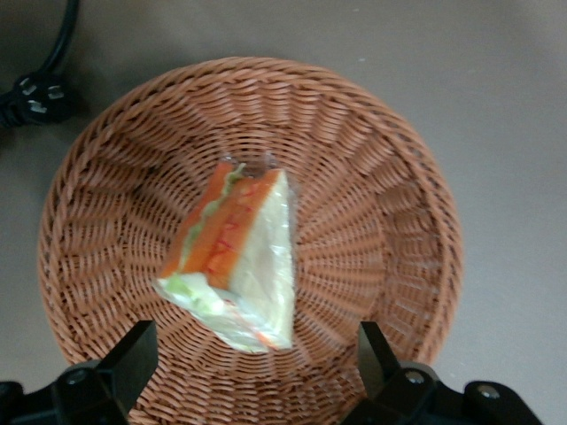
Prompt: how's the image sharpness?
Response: A bit soft and slightly blurry.

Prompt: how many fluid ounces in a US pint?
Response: There are 16 US fluid ounces in a US pint.

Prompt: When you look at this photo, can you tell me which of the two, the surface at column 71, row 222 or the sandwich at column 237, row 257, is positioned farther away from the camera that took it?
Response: Comparing the sandwich at column 237, row 257 and the surface at column 71, row 222, the more distant object is the surface at column 71, row 222.

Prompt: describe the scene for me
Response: A wrapped, wedge-shaped sandwich sits in a round woven basket on a plain pale surface. Two black gripper fingers reach in from the bottom edge, and a black cable with a connector is in the top left corner.

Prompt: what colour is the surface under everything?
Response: It's a plain light grey.

